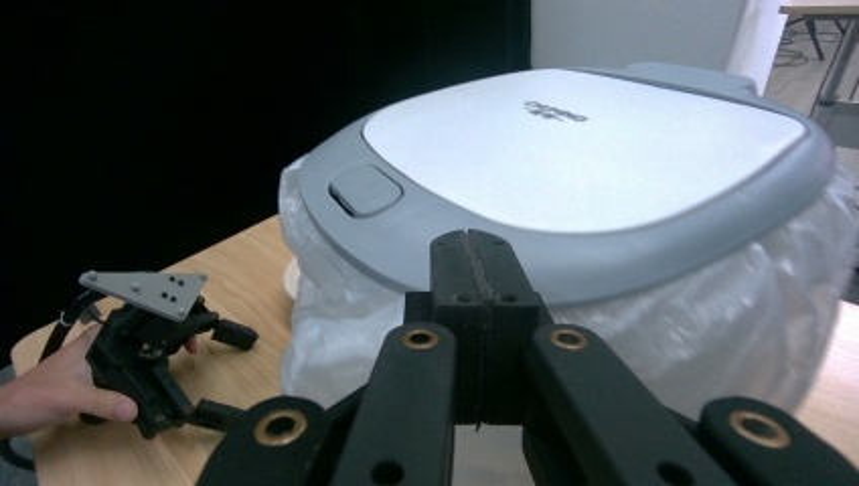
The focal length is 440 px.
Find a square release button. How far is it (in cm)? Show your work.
Pixel: (365, 189)
Opposite edges: (341, 206), (385, 176)
Apparent span = √((385 - 341)² + (206 - 176)²) = 53 px
Physical span ≈ 2.1 cm
Depth = focal length · physical span / apparent span = 440 · 2.1 / 53 = 17.4 cm
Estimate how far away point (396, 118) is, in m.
0.224
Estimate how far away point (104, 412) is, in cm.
32.6
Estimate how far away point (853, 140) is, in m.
1.402
